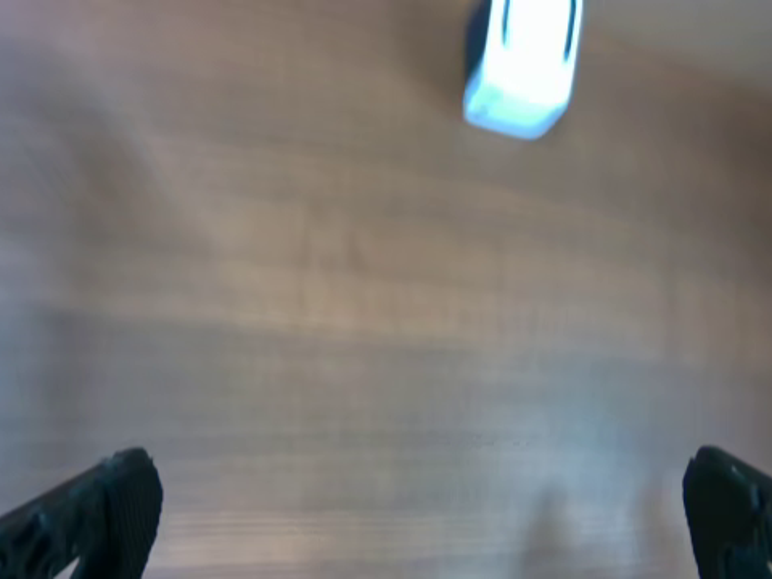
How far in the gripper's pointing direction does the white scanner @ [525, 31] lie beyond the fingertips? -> Approximately 42.1 cm.
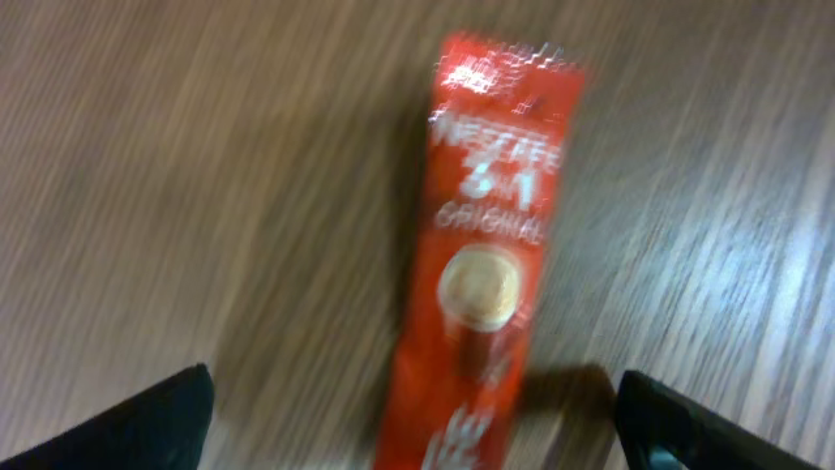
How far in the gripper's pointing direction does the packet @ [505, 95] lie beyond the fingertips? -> Approximately 2.4 cm.
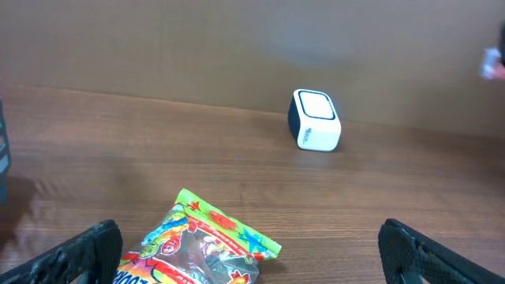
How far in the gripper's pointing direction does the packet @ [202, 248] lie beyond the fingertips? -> Approximately 11.7 cm.
